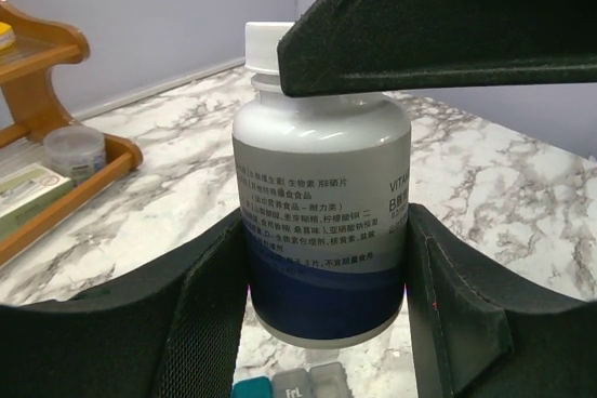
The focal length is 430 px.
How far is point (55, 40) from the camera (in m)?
0.454
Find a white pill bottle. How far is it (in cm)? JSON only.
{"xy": [322, 161], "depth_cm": 10.0}
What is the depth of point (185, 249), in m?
0.101
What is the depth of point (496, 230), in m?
0.518
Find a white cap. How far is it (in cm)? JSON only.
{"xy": [263, 36], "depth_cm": 10.1}
